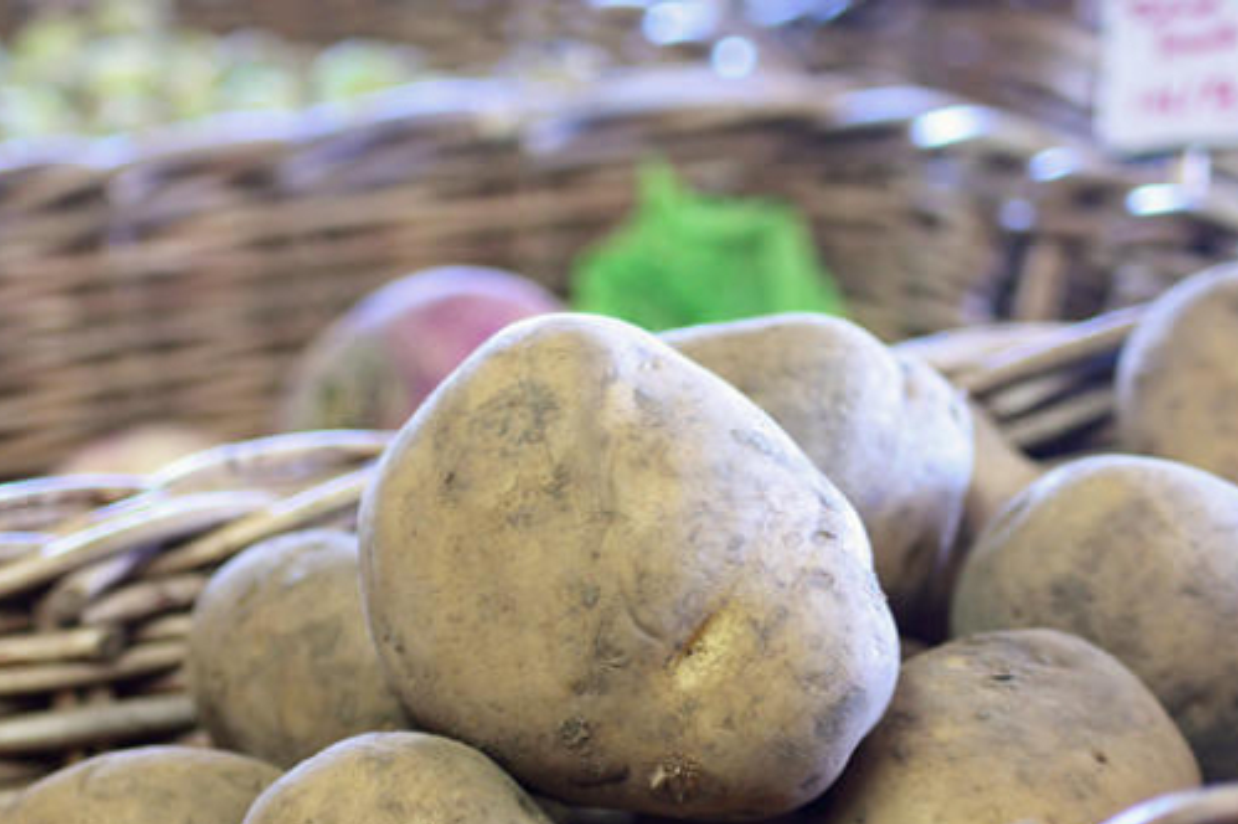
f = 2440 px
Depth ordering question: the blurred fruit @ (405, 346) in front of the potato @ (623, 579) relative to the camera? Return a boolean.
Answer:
false
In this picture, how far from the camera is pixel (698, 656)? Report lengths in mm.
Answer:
429 mm
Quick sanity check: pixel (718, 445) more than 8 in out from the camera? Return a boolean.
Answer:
true
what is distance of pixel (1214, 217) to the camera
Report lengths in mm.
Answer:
633 mm
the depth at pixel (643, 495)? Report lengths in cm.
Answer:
42.8 cm
